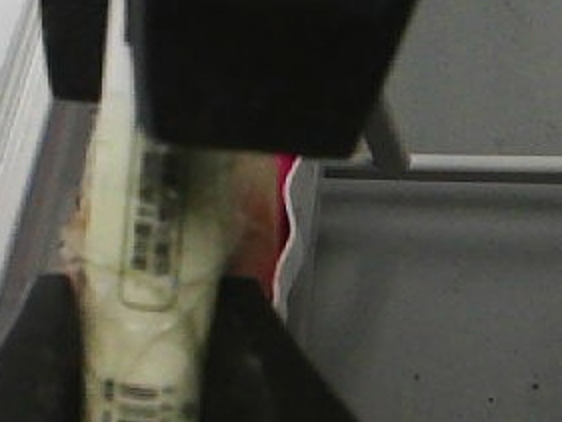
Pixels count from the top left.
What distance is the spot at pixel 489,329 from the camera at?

108.0 cm

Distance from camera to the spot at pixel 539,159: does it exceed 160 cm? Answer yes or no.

No

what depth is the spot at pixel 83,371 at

9.7 cm

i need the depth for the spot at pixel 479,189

114.0 cm

